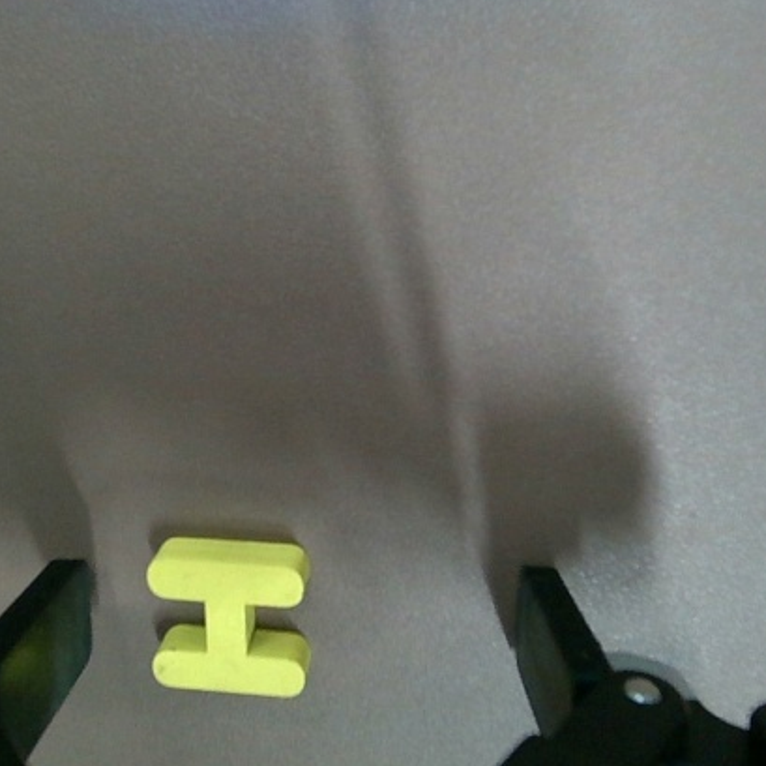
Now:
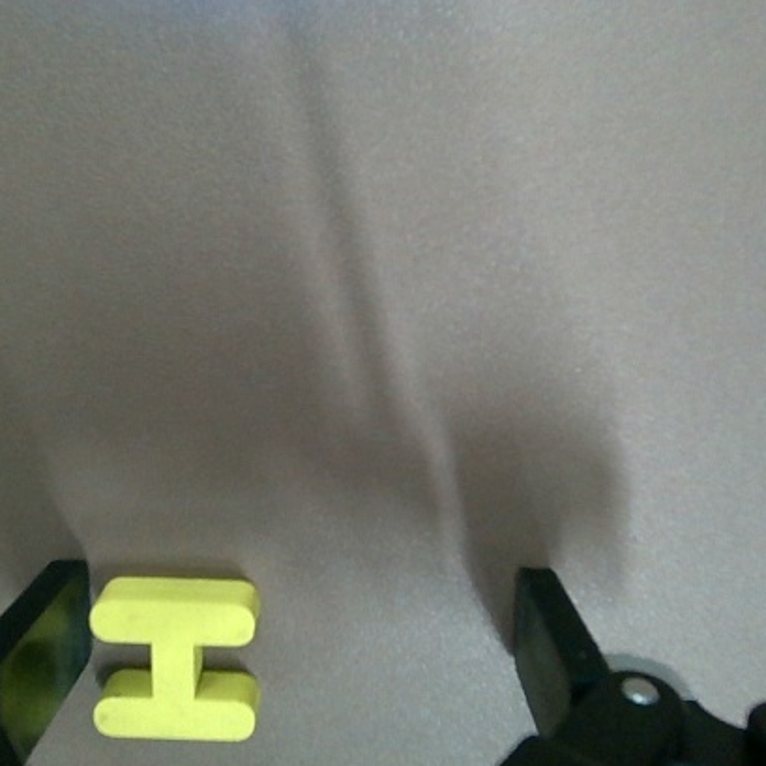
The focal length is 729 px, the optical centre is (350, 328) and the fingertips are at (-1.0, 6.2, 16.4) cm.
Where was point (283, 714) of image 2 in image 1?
[334, 673]
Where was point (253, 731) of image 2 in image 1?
[304, 688]
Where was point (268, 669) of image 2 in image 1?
[319, 630]
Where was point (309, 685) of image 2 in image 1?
[359, 646]
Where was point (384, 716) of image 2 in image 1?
[433, 679]
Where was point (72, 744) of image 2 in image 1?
[133, 691]
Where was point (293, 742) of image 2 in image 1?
[343, 700]
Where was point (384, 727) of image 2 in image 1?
[433, 690]
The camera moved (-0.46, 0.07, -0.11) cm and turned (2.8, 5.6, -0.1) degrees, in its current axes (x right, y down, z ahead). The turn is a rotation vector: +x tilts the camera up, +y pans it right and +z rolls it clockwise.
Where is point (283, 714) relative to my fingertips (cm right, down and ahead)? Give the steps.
Match in image 1: (334, 673)
Lens distortion: small
Without the rotation = (334, 673) rotated by (-2.8, -5.6, 0.1) degrees = (260, 720)
Disparity in x = 260 - 283 = -23 px
Pixels from centre = 260 - 350 = -90 px
Depth = (focal length × move right - pixels from centre × move ahead) / disparity = (729 × (-0.46) - (-90) × (-0.11)) / (-23) = (-335.34 - 9.9) / (-23) = -345.24 / (-23) = 15.0 cm
Right of the camera = (x - centre x) × depth / focal length = (283 - 350) × 15.0 / 729 = -1.4 cm
Down from the camera = (y - centre y) × depth / focal length = (714 - 328) × 15.0 / 729 = 7.9 cm
Offset = (right, down, depth) - fingertips = (-1.4, 7.9, 15.0) - (-1.0, 6.2, 16.4) = (-0.4, 1.7, -1.4) cm
Would the fingertips close on that exact spot? maybe
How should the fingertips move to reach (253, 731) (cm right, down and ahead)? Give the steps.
Match in image 1: (304, 688)
Lens distortion: small
Without the rotation = (304, 688) rotated by (-2.8, -5.6, 0.1) degrees = (229, 738)
Disparity in x = 229 - 253 = -24 px
Pixels from centre = 229 - 350 = -121 px
Depth = (focal length × move right - pixels from centre × move ahead) / disparity = (729 × (-0.46) - (-121) × (-0.11)) / (-24) = (-335.34 - 13.31) / (-24) = -348.65 / (-24) = 14.5 cm
Right of the camera = (x - centre x) × depth / focal length = (253 - 350) × 14.5 / 729 = -1.9 cm
Down from the camera = (y - centre y) × depth / focal length = (731 - 328) × 14.5 / 729 = 8.0 cm
Offset = (right, down, depth) - fingertips = (-1.9, 8.0, 14.5) - (-1.0, 6.2, 16.4) = (-0.9, 1.8, -1.9) cm
Would the fingertips close on that exact spot? maybe
